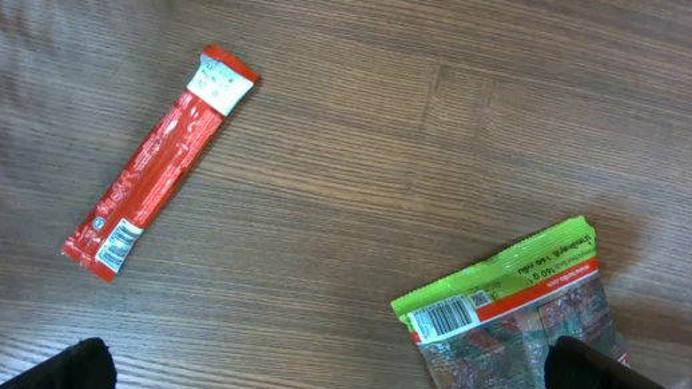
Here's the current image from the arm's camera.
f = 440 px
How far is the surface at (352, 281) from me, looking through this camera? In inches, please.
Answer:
Depth: 11.0 inches.
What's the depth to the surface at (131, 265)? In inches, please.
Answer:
Somewhere near 10.2 inches.
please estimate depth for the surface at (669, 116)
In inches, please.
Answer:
11.8 inches from the camera.
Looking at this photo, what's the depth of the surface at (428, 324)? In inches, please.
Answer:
Estimated at 10.5 inches.
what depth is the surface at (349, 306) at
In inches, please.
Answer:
I'd say 11.0 inches.
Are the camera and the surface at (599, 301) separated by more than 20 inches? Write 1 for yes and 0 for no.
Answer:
0
